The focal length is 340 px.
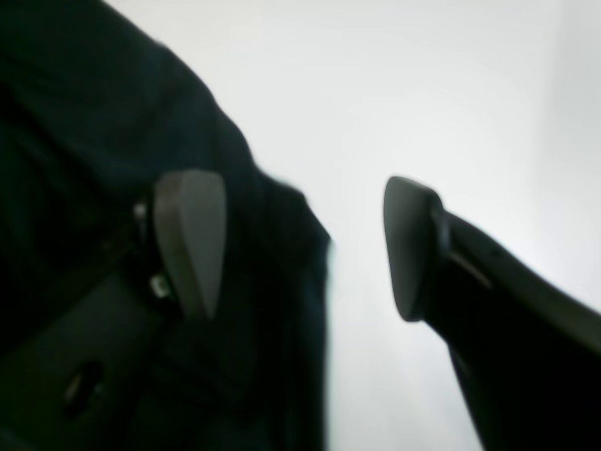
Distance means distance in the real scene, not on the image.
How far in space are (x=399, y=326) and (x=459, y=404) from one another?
43 mm

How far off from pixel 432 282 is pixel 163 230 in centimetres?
6.2

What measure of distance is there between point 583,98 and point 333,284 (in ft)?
0.53

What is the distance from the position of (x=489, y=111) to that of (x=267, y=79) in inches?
4.30

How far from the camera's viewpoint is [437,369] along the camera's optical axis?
0.15m

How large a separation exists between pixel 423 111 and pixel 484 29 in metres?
0.06

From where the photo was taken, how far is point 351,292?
5.85 inches

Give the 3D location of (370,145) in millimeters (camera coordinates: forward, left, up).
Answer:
(159, -33, 37)

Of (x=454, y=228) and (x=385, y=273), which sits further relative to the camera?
(x=385, y=273)

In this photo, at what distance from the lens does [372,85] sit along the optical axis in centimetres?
16.3

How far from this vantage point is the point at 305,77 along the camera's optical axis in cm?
16.0

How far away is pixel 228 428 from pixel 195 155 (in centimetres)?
10.6

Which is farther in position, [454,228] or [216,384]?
[216,384]

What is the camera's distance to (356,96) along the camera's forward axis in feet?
0.53

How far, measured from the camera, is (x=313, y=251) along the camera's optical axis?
142mm

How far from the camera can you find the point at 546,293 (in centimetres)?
6.1

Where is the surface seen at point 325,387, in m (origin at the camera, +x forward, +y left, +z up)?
(0.140, -0.010, -0.066)

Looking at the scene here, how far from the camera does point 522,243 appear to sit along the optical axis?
0.527 ft

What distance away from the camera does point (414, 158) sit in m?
0.16

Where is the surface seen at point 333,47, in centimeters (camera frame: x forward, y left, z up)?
(16.4, -1.6, 8.5)
